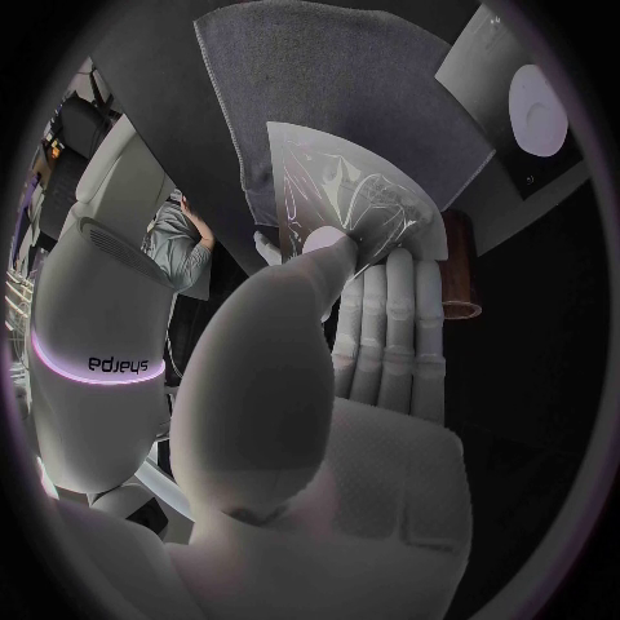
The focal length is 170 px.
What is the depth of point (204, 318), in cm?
143.8
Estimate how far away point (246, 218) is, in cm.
34.7
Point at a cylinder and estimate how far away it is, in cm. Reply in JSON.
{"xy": [461, 265], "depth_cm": 16.4}
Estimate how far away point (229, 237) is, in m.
0.44
